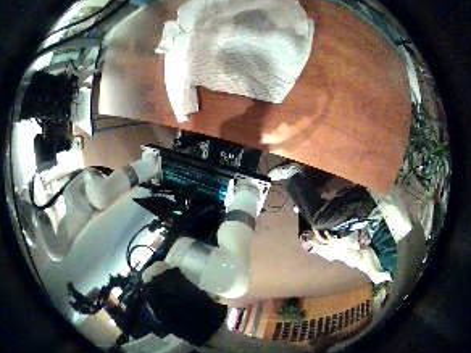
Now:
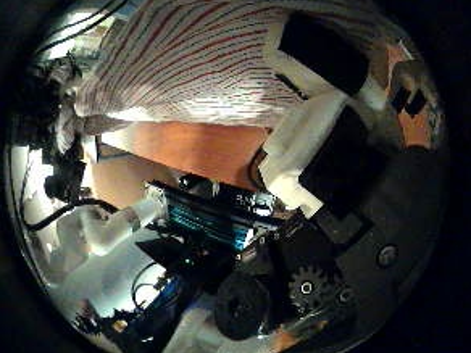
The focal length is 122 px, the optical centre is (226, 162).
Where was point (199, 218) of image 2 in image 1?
[189, 173]
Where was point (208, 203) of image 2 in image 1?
[198, 160]
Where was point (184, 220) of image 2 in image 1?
[176, 176]
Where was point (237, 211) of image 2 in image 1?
[222, 166]
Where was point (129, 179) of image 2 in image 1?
[121, 153]
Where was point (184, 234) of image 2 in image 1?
[175, 190]
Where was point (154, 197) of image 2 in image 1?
[150, 157]
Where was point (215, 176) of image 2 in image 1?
[204, 131]
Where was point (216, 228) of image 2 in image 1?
[204, 181]
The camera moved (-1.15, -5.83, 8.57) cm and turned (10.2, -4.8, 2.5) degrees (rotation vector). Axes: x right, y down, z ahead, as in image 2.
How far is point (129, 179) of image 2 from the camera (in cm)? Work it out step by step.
Match in image 1: (121, 153)
Lens distortion: too large to triangulate
Estimated depth ≈ 180.7 cm
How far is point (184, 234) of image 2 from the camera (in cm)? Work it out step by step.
Match in image 1: (175, 190)
Lens distortion: too large to triangulate
Estimated depth ≈ 44.8 cm
